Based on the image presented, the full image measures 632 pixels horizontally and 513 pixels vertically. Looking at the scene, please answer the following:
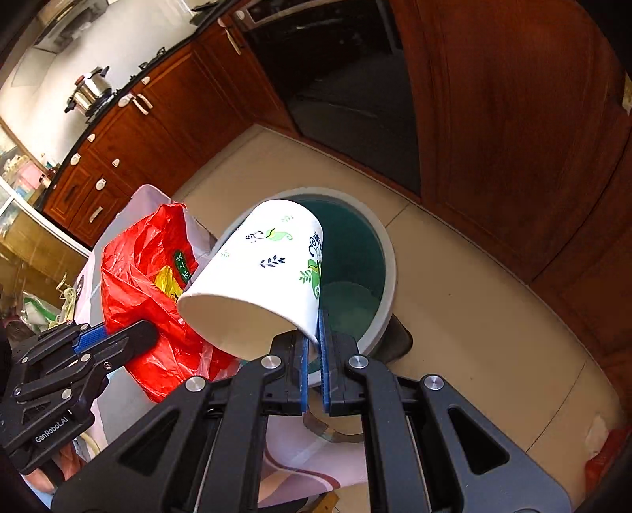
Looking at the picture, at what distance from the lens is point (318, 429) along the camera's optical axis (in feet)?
1.068

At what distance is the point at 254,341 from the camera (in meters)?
0.127

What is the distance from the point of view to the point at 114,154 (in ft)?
2.804

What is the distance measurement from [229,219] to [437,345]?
0.926 metres

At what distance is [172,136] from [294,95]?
0.754 meters

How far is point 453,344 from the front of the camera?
50.6 cm

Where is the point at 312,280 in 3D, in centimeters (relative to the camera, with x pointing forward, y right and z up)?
(10.9, 0.0, -1.2)

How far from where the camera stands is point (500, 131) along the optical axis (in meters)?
0.254

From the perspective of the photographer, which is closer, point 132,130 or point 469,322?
point 469,322

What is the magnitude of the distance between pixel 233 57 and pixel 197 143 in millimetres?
559

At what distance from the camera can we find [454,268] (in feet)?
1.937

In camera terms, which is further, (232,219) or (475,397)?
(232,219)

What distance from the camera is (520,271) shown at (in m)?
0.420

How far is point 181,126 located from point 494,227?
4.528 ft

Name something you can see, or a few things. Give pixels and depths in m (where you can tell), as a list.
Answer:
- bin (379, 236): 0.232 m
- bag (142, 284)
- white paper cup (260, 268): 0.096 m

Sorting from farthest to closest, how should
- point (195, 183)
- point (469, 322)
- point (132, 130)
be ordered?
point (195, 183) → point (132, 130) → point (469, 322)

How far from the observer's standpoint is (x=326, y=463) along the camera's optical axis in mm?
202

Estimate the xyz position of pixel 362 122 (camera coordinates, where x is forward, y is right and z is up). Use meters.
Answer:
(0.554, 0.128, 0.342)
